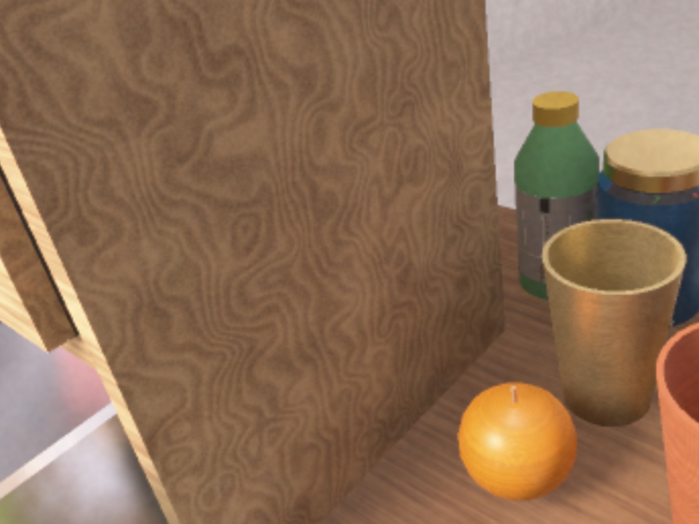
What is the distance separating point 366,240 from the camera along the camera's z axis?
37.6 centimetres

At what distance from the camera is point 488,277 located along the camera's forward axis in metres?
0.48

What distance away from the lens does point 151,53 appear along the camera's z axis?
0.26 metres

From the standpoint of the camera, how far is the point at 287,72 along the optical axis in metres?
0.31

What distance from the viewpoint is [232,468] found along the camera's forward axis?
0.34m

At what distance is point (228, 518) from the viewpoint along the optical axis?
352 millimetres

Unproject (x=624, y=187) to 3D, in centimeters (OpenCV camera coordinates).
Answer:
(16.9, -4.6, 44.8)

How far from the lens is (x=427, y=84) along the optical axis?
0.38 metres

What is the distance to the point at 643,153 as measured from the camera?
1.490ft

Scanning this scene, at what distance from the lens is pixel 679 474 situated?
1.092 feet
